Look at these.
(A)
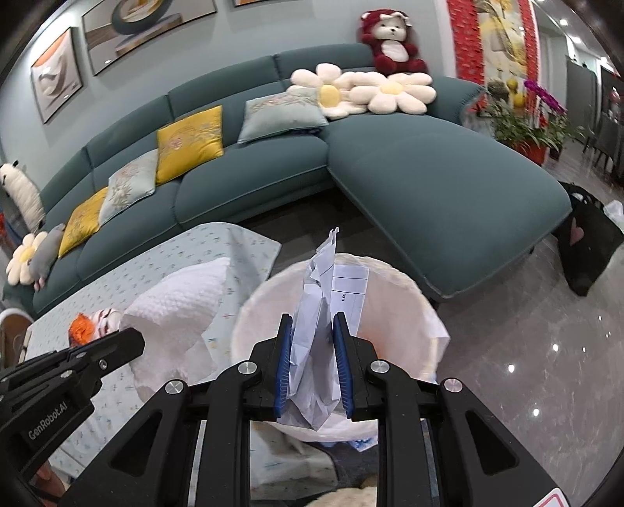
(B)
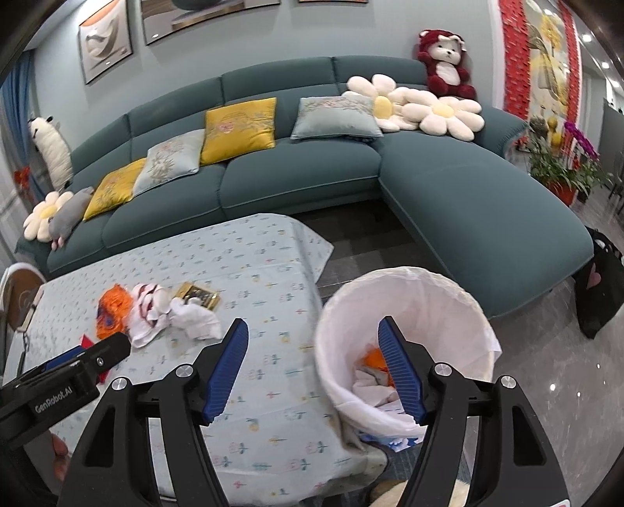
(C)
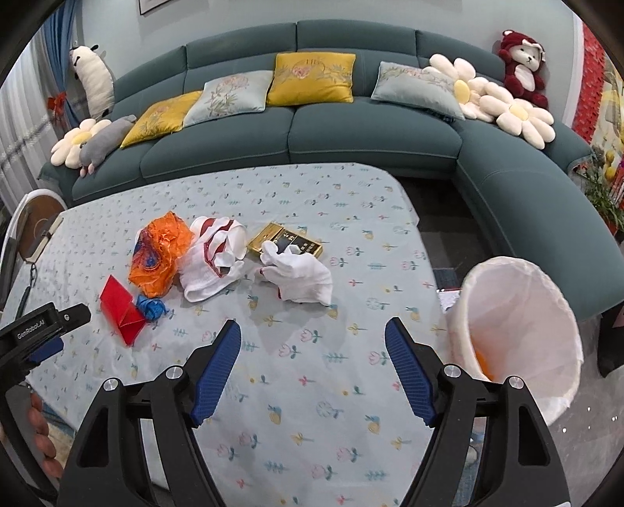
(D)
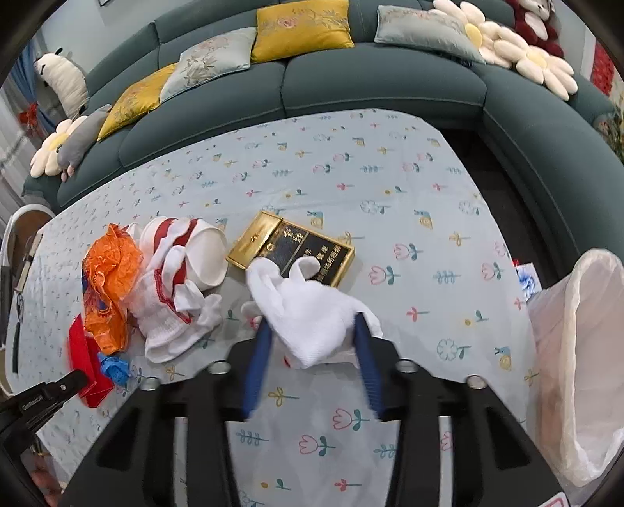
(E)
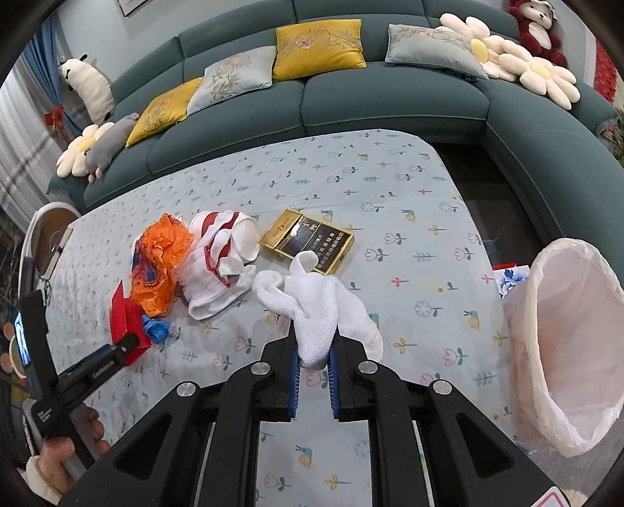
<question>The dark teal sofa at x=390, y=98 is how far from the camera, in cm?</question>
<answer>approximately 62.0 centimetres</answer>
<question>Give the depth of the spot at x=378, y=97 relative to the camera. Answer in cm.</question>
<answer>approximately 62.7 centimetres</answer>
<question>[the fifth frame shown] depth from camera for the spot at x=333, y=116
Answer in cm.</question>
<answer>approximately 67.4 centimetres</answer>
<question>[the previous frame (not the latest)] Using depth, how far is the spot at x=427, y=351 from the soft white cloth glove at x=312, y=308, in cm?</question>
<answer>approximately 9.1 centimetres</answer>
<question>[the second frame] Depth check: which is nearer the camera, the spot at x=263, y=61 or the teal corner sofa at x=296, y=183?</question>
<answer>the teal corner sofa at x=296, y=183</answer>
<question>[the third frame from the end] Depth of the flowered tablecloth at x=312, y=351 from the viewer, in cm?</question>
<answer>approximately 24.3 centimetres</answer>
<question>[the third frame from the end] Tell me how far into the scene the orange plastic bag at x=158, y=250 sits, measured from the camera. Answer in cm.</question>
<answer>approximately 27.3 centimetres</answer>
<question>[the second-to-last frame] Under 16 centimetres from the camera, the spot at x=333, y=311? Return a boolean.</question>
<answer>true</answer>
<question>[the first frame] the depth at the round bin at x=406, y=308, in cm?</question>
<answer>approximately 30.9 centimetres</answer>
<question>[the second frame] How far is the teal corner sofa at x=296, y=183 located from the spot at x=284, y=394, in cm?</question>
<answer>approximately 80.7 centimetres</answer>
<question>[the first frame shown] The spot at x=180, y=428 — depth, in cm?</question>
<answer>approximately 5.0 centimetres</answer>
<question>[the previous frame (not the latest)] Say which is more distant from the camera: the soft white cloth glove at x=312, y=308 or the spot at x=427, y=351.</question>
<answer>the spot at x=427, y=351</answer>
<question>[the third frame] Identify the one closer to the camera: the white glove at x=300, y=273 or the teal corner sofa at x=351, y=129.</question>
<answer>the white glove</answer>
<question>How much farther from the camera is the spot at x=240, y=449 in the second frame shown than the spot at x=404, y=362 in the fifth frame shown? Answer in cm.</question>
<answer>3.7 centimetres</answer>
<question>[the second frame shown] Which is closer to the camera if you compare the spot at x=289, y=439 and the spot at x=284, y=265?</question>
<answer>the spot at x=289, y=439</answer>
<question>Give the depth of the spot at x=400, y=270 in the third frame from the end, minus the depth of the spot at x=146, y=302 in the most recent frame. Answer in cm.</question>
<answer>6.2 centimetres</answer>
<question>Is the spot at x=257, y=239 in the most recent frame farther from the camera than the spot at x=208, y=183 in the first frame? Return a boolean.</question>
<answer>false</answer>
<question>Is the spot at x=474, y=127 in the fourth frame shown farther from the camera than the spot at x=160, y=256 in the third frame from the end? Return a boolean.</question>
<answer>true</answer>
